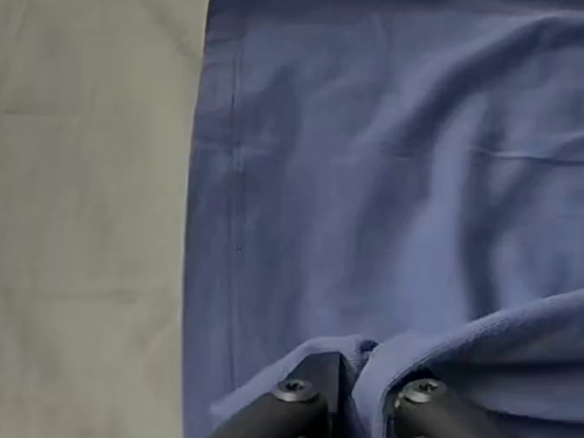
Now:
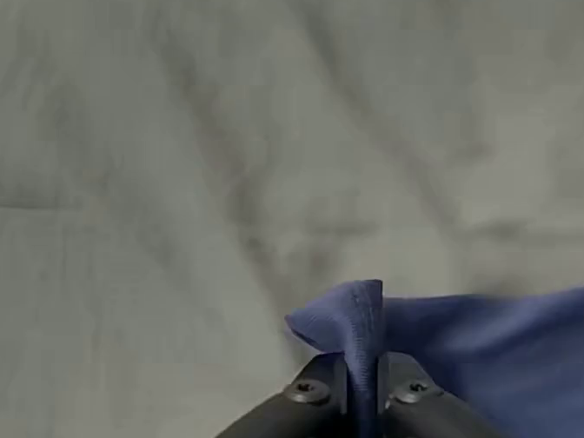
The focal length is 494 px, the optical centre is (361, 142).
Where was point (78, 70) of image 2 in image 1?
[66, 17]
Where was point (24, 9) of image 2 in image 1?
out of view
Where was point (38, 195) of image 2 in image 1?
[34, 111]
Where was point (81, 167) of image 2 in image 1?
[72, 89]
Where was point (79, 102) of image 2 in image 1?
[69, 41]
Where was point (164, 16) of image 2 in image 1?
out of view
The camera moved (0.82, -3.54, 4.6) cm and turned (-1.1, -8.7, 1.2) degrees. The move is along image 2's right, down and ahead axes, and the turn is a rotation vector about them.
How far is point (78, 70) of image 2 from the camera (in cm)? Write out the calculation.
Same point in image 1: (66, 17)
Lens distortion: too large to triangulate
Estimated depth: about 20.3 cm
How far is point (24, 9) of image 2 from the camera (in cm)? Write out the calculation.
Same point in image 1: out of view, so can't triangulate
Estimated depth: about 23.1 cm
